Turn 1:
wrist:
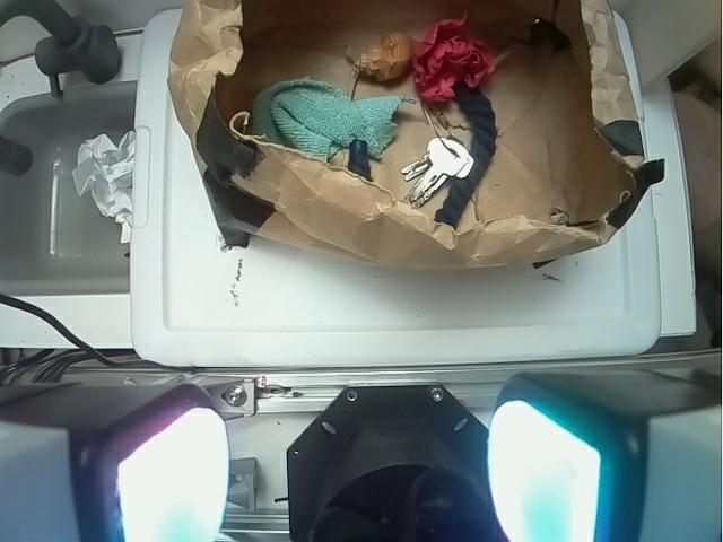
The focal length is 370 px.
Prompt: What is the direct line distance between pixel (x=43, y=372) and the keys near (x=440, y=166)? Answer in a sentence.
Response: The estimated distance from the keys near (x=440, y=166) to pixel (x=43, y=372) is 0.370 m.

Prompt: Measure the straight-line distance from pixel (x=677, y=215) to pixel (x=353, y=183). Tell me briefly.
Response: As the crow flies, pixel (x=677, y=215) to pixel (x=353, y=183) is 0.292 m.

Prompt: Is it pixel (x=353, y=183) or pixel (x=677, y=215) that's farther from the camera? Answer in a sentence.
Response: Of pixel (x=353, y=183) and pixel (x=677, y=215), the one with the larger depth is pixel (x=677, y=215).

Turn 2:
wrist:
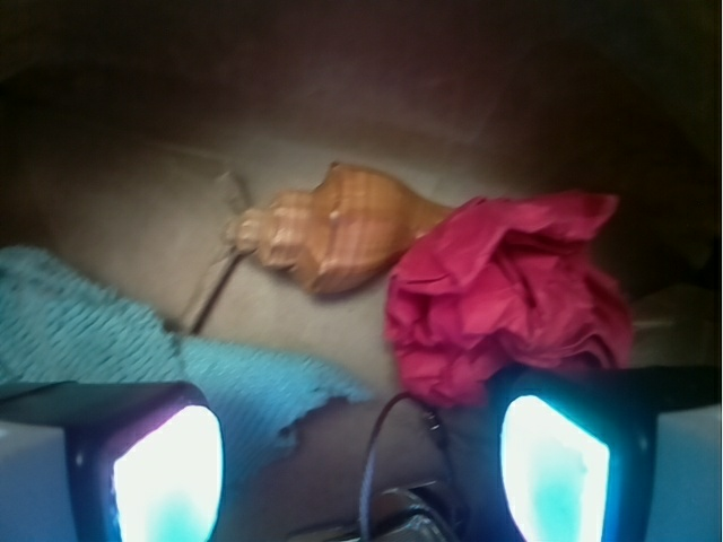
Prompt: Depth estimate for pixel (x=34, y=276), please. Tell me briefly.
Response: Pixel (x=34, y=276) sits 0.080 m from the camera.

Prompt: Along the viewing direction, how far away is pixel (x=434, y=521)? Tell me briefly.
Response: From the lens, pixel (x=434, y=521) is about 0.103 m away.

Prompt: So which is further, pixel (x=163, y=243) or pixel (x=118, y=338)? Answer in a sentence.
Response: Of pixel (x=163, y=243) and pixel (x=118, y=338), the camera is farther from pixel (x=163, y=243).

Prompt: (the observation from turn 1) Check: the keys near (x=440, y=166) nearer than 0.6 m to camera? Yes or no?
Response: yes

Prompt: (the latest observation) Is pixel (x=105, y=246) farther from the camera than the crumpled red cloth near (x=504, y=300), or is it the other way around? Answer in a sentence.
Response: Of pixel (x=105, y=246) and the crumpled red cloth near (x=504, y=300), the one with the larger depth is pixel (x=105, y=246).

